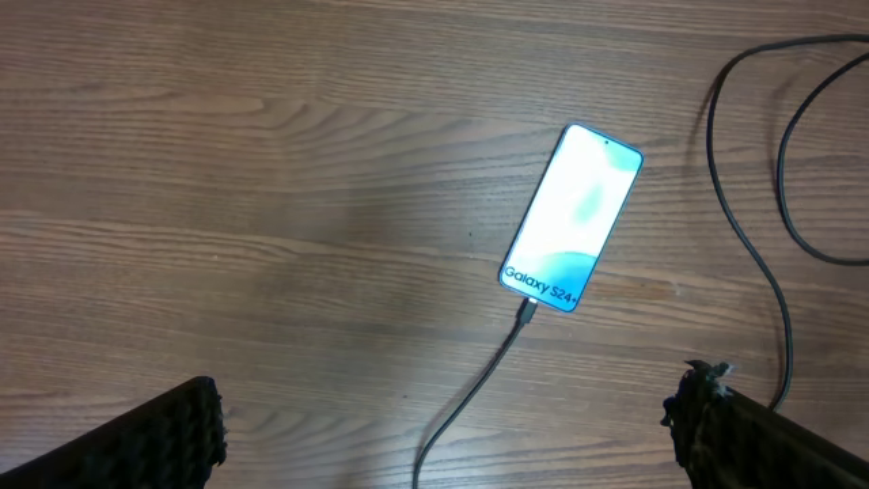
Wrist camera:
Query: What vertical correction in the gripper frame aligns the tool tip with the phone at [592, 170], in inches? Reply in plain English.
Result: It's 1.6 inches down in the gripper's frame.
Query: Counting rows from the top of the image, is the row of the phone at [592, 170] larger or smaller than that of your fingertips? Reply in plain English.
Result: The row number is smaller for the phone at [592, 170].
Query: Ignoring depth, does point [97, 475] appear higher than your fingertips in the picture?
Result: No.
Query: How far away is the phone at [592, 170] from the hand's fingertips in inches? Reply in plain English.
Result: I'd put it at 13.4 inches.
